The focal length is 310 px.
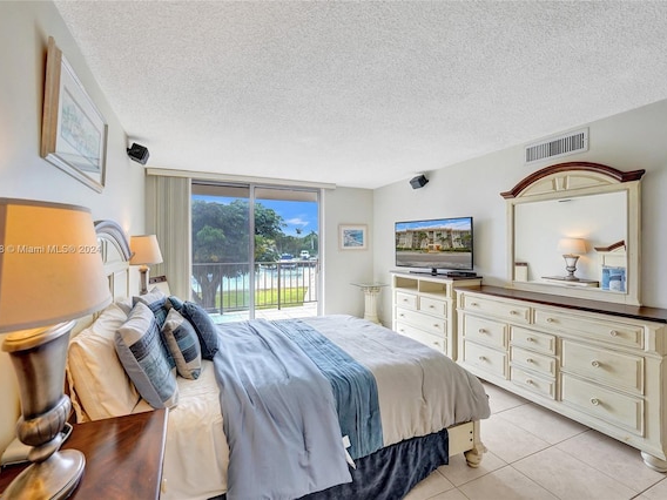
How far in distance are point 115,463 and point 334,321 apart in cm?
209

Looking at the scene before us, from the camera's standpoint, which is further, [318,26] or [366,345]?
[366,345]

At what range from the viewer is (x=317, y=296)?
5217 millimetres

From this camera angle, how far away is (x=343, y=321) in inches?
114

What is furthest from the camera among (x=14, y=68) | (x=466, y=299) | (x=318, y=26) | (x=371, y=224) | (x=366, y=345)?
(x=371, y=224)

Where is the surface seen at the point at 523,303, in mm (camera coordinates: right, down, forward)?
(1644, 465, 2722)

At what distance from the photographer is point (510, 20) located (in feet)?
4.71

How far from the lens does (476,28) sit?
4.87 ft

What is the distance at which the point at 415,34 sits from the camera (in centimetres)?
152

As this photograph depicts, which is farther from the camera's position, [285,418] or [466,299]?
[466,299]

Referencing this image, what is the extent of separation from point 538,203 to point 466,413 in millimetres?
2158

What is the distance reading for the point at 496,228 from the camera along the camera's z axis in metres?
3.42

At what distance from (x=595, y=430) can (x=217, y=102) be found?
12.0 feet

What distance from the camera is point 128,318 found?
1.66m

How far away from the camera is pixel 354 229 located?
17.4 ft

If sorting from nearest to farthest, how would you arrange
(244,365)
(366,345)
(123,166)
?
(244,365)
(366,345)
(123,166)

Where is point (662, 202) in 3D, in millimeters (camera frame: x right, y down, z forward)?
(2345, -339, 2258)

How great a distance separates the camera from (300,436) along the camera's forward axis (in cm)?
150

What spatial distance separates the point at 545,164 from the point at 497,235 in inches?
32.1

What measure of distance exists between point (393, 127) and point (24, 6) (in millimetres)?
2287

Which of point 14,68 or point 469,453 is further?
point 469,453

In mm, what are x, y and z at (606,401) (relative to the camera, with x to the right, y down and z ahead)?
(1911, 1066, 2210)

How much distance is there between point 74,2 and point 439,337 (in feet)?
12.6
